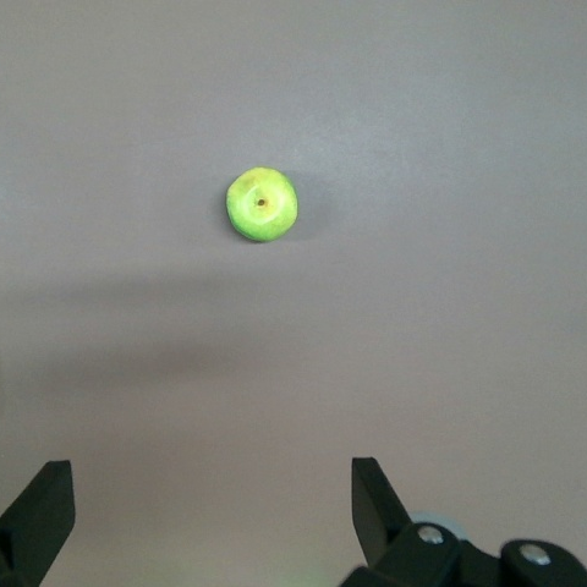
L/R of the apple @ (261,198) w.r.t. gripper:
Right
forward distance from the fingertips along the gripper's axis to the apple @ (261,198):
35.9 cm
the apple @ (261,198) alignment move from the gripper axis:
Right by 3.3 cm and up by 12.2 cm
